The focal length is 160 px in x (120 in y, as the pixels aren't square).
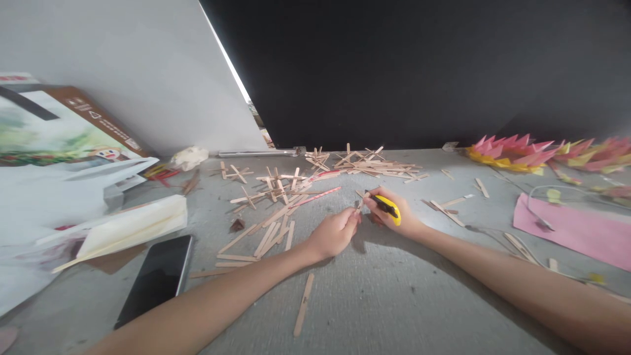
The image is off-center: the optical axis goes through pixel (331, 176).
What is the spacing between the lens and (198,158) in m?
0.589

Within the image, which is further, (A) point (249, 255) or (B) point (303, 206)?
(B) point (303, 206)

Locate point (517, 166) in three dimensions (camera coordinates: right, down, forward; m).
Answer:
(0.568, -0.040, 0.478)

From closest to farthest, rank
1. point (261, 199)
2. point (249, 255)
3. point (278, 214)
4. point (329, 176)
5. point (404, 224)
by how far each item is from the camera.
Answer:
point (404, 224), point (249, 255), point (278, 214), point (261, 199), point (329, 176)

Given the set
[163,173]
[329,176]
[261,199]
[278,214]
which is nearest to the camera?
[278,214]

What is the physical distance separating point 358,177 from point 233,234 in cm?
38.0

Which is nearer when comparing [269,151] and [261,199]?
[261,199]

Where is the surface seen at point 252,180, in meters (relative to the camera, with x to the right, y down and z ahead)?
(-0.252, 0.020, 0.500)

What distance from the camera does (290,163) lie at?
1.874ft

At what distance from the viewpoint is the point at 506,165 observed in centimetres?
48.8

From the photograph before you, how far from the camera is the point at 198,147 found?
58.4 centimetres

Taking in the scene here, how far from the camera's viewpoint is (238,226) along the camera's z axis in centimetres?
36.3

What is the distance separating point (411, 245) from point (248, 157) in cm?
64.3

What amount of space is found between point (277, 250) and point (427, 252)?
299 mm

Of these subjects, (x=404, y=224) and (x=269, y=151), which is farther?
(x=269, y=151)

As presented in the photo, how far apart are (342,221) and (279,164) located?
387mm

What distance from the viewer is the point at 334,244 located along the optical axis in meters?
0.271

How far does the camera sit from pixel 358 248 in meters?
0.318

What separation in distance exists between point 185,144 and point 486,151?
1.054 meters

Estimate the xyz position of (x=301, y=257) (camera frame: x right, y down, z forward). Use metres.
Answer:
(-0.051, 0.181, 0.263)

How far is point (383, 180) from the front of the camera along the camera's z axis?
1.556ft

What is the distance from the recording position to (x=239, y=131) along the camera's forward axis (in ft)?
1.785

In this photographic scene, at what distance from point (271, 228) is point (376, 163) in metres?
0.402
